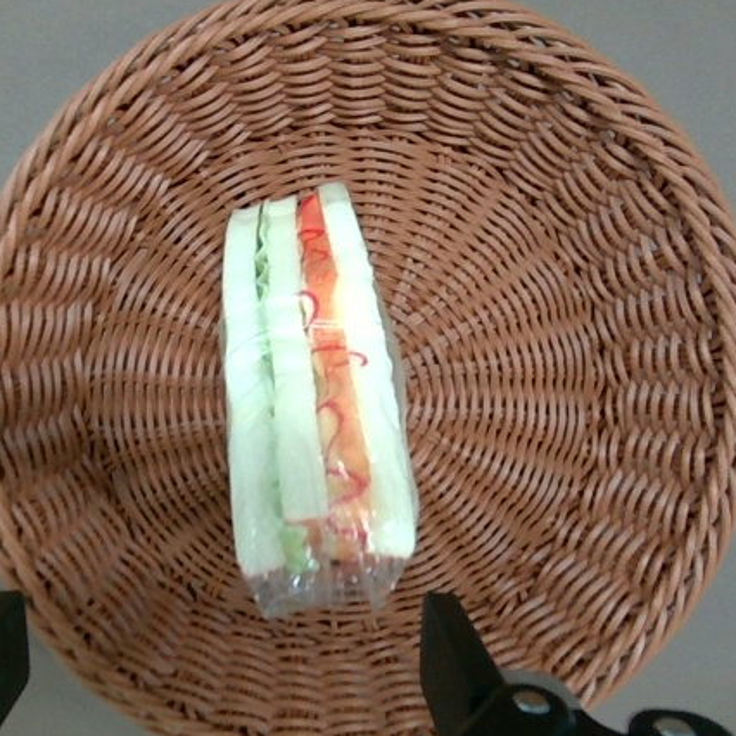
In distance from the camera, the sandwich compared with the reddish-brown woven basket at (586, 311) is closer.
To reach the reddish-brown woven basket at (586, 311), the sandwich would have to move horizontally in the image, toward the right.
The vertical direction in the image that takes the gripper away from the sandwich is down.
